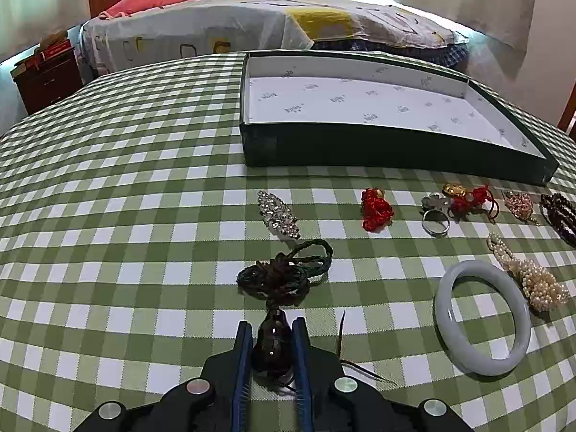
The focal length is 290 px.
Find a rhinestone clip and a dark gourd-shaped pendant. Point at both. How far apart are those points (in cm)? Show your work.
Rhinestone clip: at (278, 214), depth ≈ 16.4 cm
Dark gourd-shaped pendant: at (273, 348), depth ≈ 11.2 cm
Difference across the image ≈ 6.1 cm
Depth difference = 16.4 - 11.2 = 5.2 cm
Total distance = √(difference across the image² + depth difference²) = √(6.1² + 5.2²) = 8.0 cm
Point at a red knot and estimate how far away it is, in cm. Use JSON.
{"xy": [376, 210], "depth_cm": 16.6}
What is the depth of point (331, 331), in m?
0.130
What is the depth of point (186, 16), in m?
0.629
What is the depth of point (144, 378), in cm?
11.5
